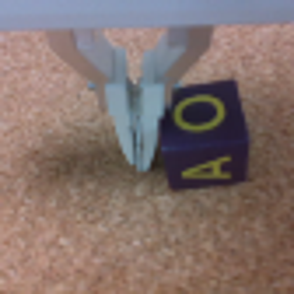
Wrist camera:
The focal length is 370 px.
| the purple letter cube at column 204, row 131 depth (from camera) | 21.5 cm |
